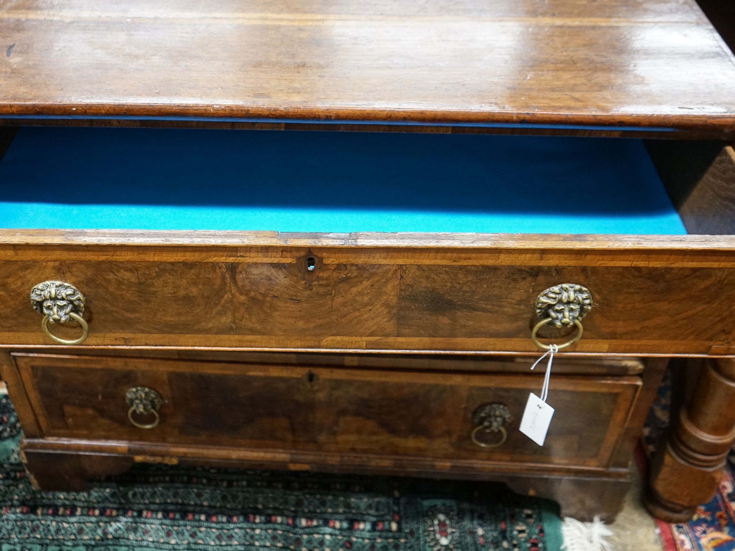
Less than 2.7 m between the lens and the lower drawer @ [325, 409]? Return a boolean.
True
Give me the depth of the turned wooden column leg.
1.28 m, roughly.
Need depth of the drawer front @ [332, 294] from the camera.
It's about 1.04 m away.
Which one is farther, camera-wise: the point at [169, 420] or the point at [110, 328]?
My answer is the point at [169, 420].
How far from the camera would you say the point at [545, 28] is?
Around 1.18 m.
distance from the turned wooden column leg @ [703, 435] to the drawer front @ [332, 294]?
About 0.56 m, straight-line.
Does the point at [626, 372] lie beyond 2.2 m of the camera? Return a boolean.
False
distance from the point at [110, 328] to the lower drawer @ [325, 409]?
Around 0.34 m.
